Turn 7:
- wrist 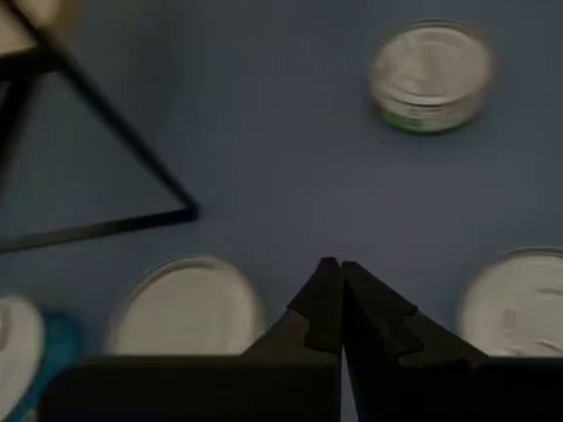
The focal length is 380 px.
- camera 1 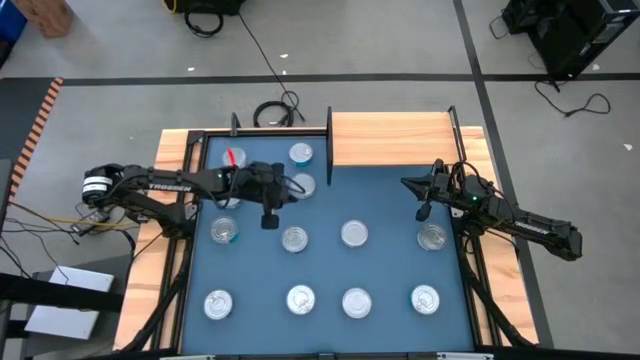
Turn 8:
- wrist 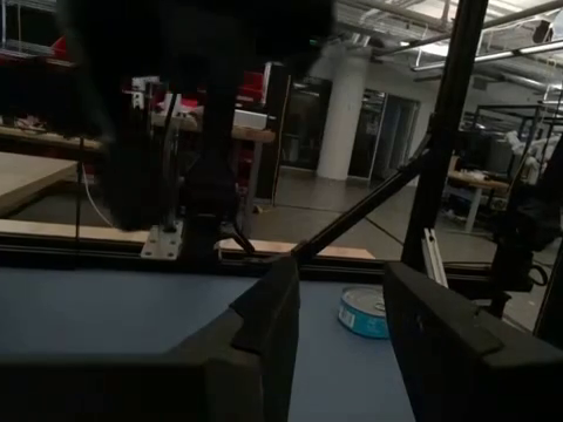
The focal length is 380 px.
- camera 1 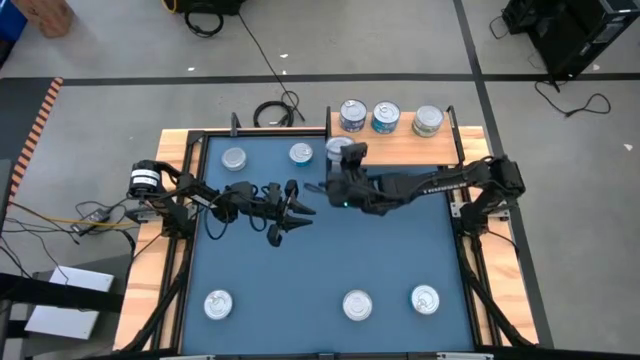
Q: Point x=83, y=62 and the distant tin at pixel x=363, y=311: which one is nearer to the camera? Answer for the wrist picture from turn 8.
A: Point x=83, y=62.
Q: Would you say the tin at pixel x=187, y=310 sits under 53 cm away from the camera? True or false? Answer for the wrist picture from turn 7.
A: True.
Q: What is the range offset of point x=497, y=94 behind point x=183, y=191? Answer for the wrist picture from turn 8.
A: Approx. 436.7 cm.
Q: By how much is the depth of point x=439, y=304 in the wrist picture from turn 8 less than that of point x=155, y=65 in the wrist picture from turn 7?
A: 30.1 cm.
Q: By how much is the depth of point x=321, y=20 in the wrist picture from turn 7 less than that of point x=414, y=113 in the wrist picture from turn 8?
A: 497.5 cm.
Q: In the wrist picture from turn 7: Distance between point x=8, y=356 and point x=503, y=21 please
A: Approx. 42.0 cm.
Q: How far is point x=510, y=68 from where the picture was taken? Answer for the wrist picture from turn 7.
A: Approx. 27.4 cm.
